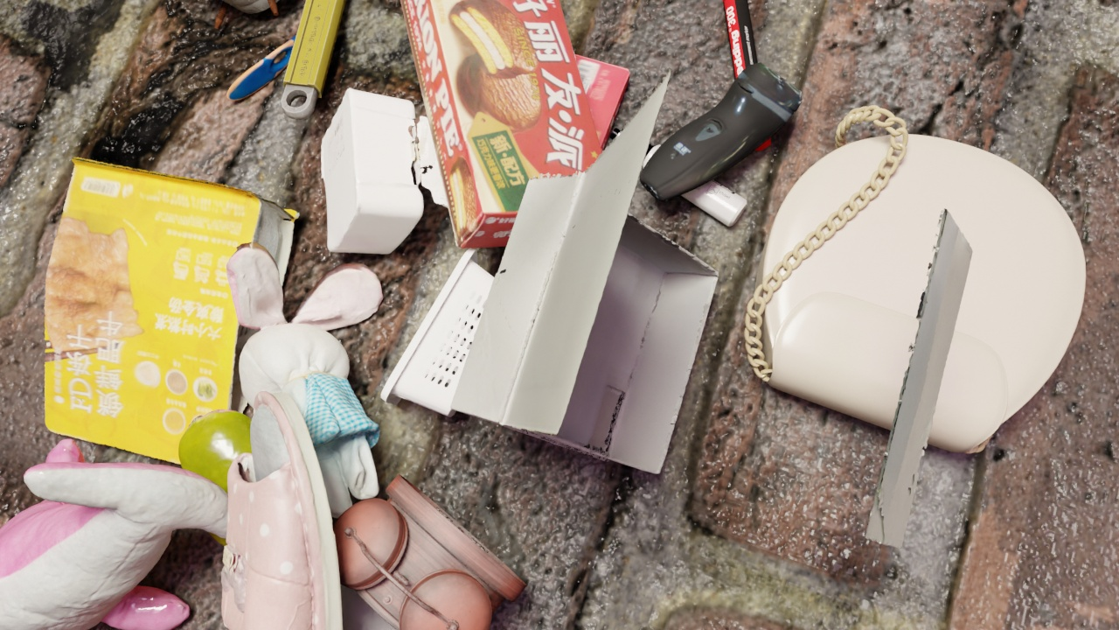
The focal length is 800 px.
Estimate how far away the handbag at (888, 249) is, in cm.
57.9
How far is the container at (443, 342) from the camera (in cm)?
61.4
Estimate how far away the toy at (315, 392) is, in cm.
60.3
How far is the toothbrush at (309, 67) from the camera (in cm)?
72.2
